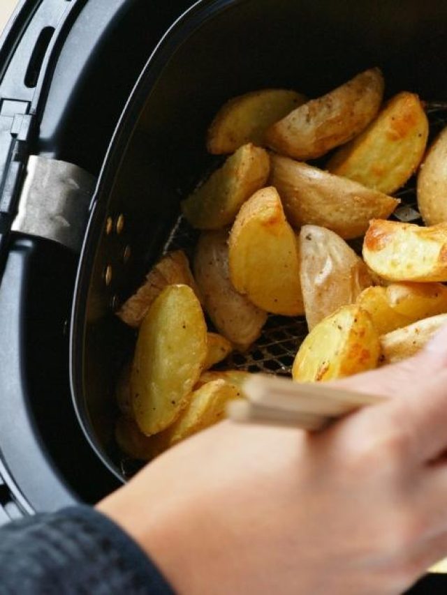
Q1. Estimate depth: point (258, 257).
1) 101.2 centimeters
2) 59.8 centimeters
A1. 2

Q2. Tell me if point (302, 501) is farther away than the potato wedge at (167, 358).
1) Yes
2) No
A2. 2

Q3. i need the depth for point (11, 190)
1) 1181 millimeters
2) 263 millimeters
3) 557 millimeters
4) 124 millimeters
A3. 3

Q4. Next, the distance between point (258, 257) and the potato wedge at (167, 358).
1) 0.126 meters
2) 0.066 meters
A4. 2

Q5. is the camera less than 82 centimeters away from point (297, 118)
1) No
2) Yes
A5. 2

